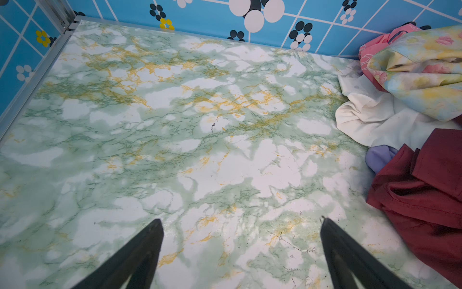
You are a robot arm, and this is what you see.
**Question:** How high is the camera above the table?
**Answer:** About 29.2 centimetres.

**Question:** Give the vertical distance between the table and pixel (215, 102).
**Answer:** About 0.0 centimetres.

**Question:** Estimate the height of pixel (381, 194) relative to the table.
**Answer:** About 5.0 centimetres.

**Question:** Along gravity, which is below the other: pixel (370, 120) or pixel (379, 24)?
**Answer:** Pixel (370, 120).

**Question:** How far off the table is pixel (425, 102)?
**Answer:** About 11.3 centimetres.

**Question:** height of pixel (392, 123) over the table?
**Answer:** About 5.1 centimetres.

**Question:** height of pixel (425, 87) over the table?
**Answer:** About 11.7 centimetres.

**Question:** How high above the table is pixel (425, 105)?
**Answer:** About 10.9 centimetres.

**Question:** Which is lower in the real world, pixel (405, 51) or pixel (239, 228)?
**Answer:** Pixel (239, 228).

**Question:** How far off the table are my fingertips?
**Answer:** About 18.7 centimetres.

